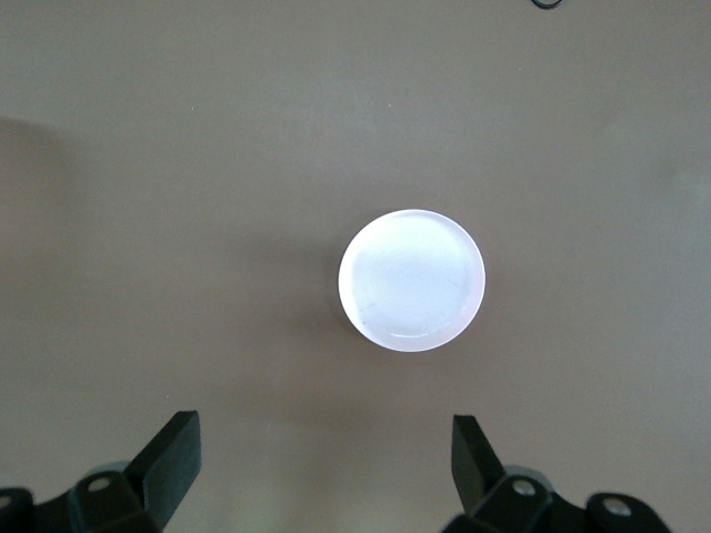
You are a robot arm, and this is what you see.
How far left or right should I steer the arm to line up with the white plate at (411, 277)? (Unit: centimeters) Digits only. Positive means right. +8.3
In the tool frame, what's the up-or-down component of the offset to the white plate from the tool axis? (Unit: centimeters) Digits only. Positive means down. -0.3
